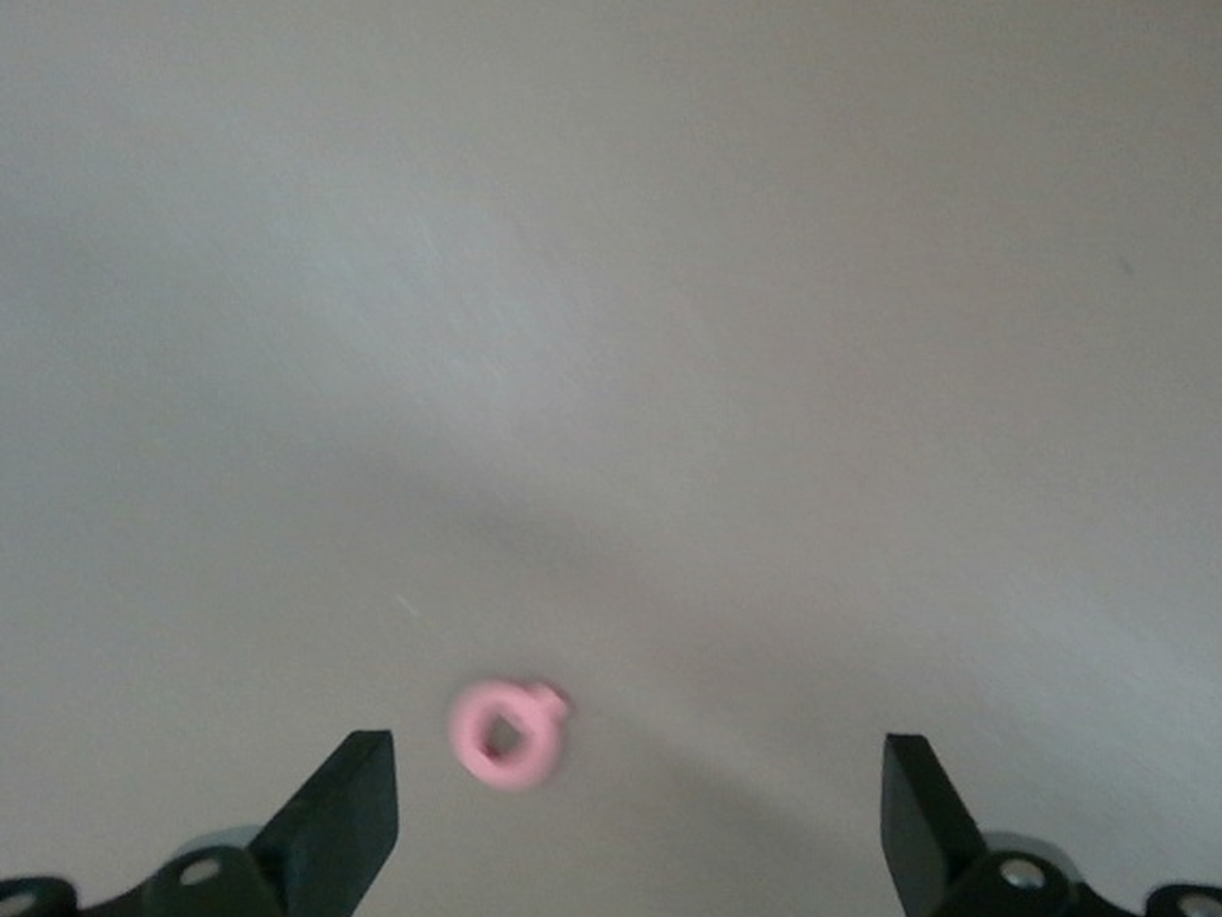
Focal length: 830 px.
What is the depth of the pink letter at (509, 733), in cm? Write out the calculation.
Actual span ≈ 3.9 cm
Endpoints: (449, 720), (562, 745)
Apparent span = √((562 − 449)² + (745 − 720)²) = 116 px
Depth = focal length × actual span ÷ apparent span = 830 × 3.9 ÷ 116 = 27.9 cm
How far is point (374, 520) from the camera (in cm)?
28.7
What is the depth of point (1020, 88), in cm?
29.0
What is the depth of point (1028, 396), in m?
0.28
